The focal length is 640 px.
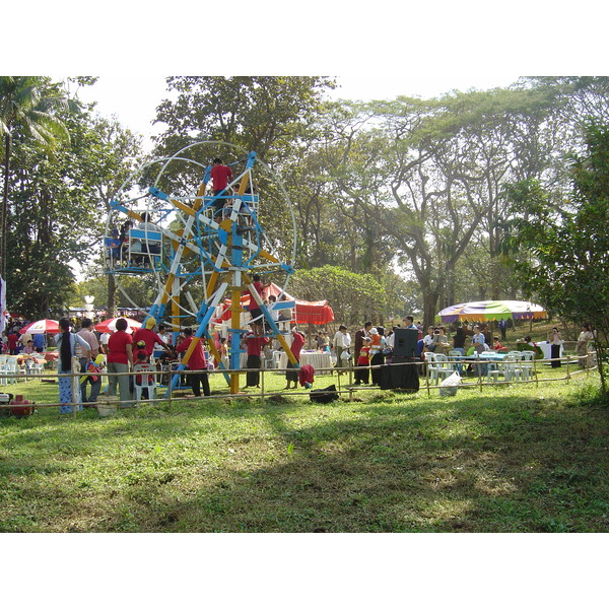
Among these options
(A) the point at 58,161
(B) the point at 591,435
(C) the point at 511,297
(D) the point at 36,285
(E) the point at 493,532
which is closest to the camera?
(E) the point at 493,532

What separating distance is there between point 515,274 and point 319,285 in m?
20.0

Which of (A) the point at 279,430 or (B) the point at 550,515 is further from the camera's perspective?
(A) the point at 279,430

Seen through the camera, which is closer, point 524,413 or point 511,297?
point 524,413

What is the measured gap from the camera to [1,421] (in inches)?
399

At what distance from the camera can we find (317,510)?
5.97 m

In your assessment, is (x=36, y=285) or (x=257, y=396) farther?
(x=36, y=285)

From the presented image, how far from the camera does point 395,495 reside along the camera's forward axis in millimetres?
6297

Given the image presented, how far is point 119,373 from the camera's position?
10.3 meters

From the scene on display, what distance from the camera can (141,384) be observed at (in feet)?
36.6

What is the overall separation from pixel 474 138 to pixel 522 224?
93.1ft

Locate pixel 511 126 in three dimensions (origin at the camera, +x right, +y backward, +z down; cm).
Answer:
(1147, -3544, -989)

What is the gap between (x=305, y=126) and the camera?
87.3ft

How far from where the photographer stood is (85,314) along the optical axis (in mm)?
32250

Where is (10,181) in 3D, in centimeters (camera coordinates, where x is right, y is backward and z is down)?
(-1436, -3117, -603)

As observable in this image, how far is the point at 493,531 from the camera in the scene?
5469mm

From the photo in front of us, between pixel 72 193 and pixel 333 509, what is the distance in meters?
27.8

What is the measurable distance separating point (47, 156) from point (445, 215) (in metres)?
25.3

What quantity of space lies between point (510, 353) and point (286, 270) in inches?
235

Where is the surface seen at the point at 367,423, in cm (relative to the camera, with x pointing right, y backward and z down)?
(91, -910, 170)

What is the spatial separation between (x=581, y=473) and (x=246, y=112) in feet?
68.5

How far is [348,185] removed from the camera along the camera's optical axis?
36.1 metres

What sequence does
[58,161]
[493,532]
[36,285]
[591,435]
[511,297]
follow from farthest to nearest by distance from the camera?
[511,297], [36,285], [58,161], [591,435], [493,532]
